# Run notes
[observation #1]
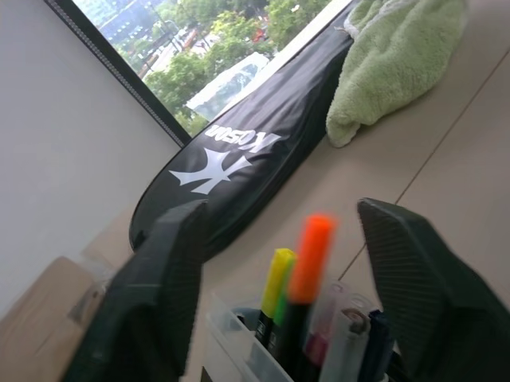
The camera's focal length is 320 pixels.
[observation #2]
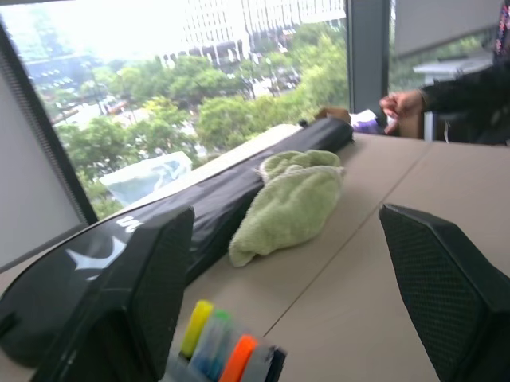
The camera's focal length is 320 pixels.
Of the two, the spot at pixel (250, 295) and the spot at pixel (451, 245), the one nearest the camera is the spot at pixel (451, 245).
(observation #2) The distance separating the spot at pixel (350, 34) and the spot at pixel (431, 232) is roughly 135.3cm.
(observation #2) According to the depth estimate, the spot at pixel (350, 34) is 122.5cm from the camera.
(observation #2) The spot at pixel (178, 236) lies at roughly 8.7cm from the camera.
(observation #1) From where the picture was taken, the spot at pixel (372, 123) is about 27.2cm away.
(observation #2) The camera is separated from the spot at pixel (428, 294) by 7.7cm.
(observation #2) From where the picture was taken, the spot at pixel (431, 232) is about 7.4cm away.
